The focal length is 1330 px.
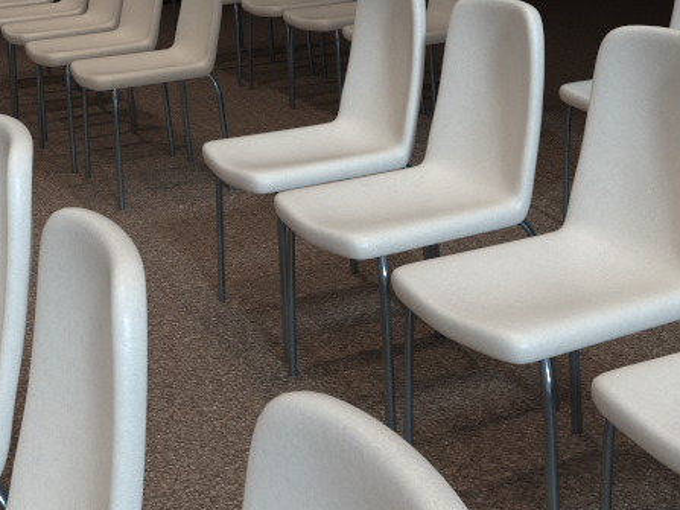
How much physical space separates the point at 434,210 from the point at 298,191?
0.35 meters

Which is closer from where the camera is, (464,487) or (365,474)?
(365,474)

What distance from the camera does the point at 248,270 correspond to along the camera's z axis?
4085 mm

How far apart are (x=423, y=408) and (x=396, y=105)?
86 cm

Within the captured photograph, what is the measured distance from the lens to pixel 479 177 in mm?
3119

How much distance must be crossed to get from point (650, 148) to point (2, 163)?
48.5 inches

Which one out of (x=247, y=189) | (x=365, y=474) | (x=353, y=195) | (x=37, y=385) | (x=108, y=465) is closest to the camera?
(x=365, y=474)

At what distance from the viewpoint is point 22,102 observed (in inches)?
264

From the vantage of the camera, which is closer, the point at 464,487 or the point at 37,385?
the point at 37,385

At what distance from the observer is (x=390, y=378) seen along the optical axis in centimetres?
284

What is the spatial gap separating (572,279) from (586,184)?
256mm

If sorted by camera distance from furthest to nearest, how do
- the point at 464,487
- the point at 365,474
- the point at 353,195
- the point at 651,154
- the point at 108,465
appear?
the point at 353,195 > the point at 464,487 > the point at 651,154 > the point at 108,465 > the point at 365,474

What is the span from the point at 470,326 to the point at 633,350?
114 cm

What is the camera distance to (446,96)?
3.23m

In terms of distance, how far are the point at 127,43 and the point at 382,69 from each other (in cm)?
210

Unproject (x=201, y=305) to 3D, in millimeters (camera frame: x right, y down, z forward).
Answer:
(-388, 134, 3828)

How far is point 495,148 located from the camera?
309cm

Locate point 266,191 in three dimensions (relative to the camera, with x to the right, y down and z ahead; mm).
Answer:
(-179, -159, 3298)

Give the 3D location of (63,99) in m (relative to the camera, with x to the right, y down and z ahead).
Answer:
(-1.40, -0.78, 6.73)

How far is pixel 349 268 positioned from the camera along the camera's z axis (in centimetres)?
404

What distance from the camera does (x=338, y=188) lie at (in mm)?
3148

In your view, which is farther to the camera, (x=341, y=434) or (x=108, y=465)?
(x=108, y=465)

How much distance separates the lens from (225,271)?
4.09 meters
